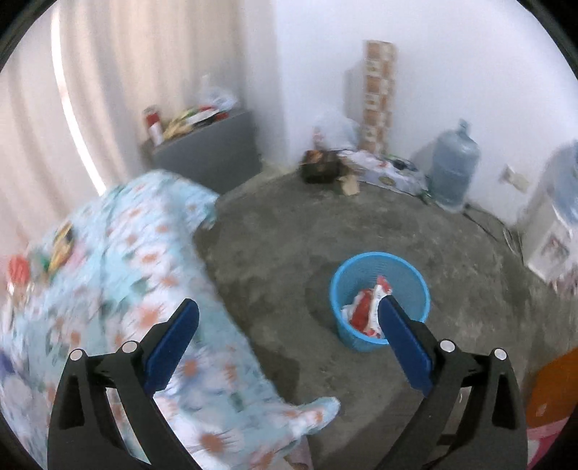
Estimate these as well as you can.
depth reading for the grey cabinet at pixel (210, 152) = 988 millimetres
pixel (137, 75) depth beyond the blue trash basket at pixel (405, 275) = 201 millimetres
range to the table at pixel (108, 289) = 222 millimetres
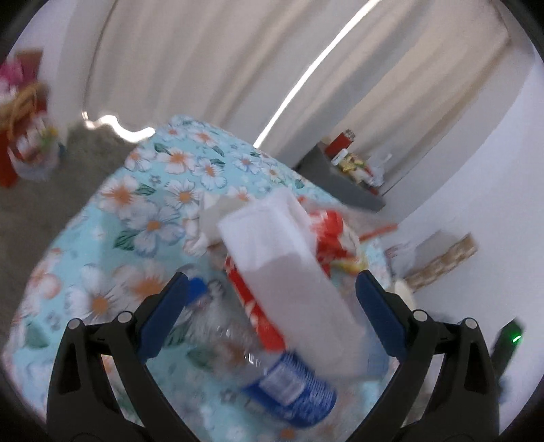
depth reading for the table at pixel (142, 217) = 214 millimetres
pixel (143, 132) depth beyond pixel (208, 225) = 751 millimetres
range to pixel (207, 149) = 373 millimetres
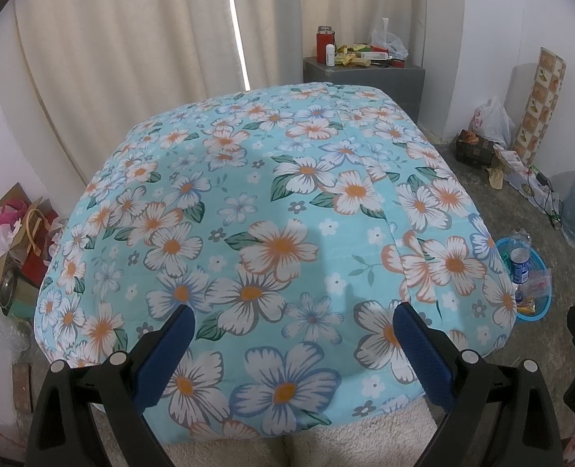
depth reading for the floral bedspread at pixel (277, 231) = 251 millimetres
pixel (222, 60) depth beyond pixel (217, 284) = 704 millimetres
range to pixel (116, 133) = 1072 millimetres
